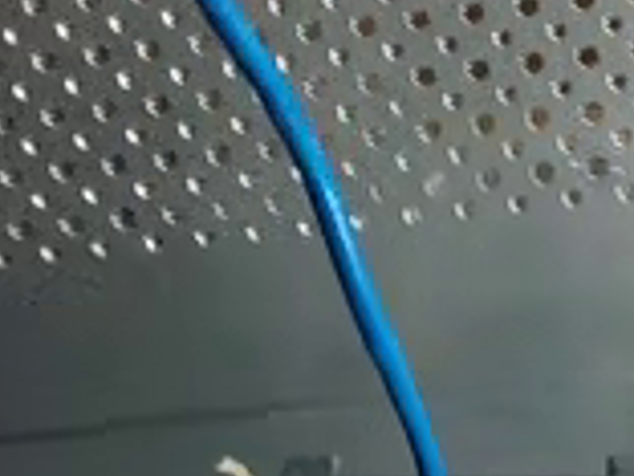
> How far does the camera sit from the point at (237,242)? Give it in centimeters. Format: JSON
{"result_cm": 47.2}
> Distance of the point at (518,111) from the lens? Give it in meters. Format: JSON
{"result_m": 0.451}
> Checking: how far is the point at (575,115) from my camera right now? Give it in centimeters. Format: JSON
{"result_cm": 44.8}
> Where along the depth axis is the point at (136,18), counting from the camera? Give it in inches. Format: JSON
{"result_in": 18.6}
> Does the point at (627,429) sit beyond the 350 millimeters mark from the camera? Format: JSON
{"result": true}
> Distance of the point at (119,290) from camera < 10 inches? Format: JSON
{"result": false}
